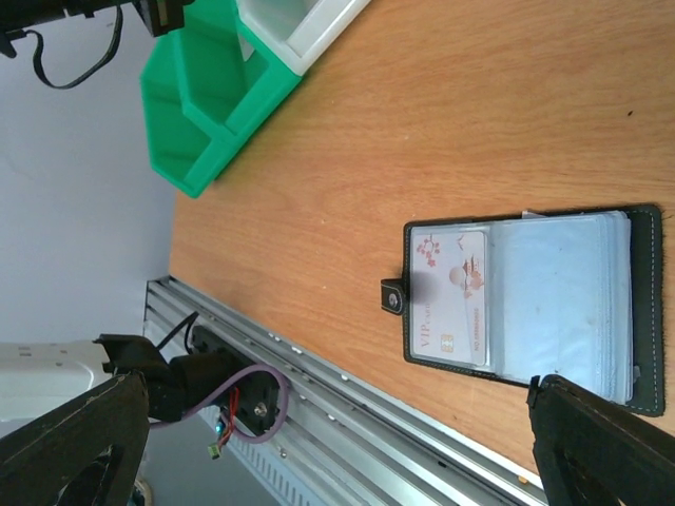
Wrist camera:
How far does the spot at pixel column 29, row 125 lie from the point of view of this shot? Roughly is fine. 0.58 m.
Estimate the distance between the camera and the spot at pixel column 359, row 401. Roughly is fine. 0.36 m.
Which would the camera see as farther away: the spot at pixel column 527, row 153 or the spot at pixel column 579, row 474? The spot at pixel column 527, row 153.
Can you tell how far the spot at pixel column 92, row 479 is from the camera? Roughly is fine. 0.08 m.
